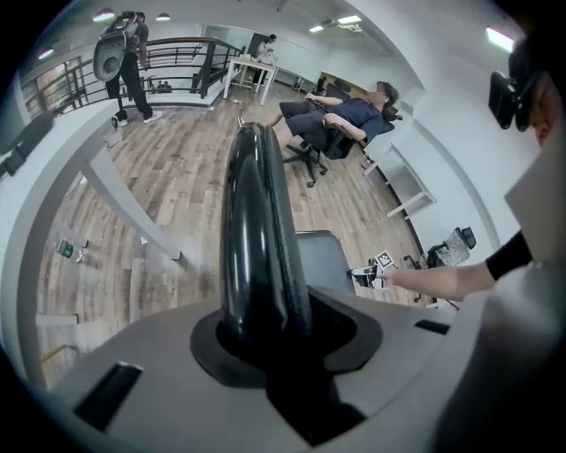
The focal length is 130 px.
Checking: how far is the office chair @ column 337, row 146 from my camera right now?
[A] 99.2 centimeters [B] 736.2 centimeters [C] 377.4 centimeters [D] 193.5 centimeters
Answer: A
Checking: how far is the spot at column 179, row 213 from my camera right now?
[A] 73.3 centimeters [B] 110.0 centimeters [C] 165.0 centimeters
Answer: A
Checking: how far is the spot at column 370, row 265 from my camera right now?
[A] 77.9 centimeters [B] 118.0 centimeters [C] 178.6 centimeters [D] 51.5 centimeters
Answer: D
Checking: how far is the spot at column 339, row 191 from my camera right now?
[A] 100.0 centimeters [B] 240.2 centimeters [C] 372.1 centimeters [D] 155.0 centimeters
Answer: D
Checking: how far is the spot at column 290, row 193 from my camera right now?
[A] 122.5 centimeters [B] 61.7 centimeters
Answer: A
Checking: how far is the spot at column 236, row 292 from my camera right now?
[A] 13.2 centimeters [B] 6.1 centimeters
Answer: B
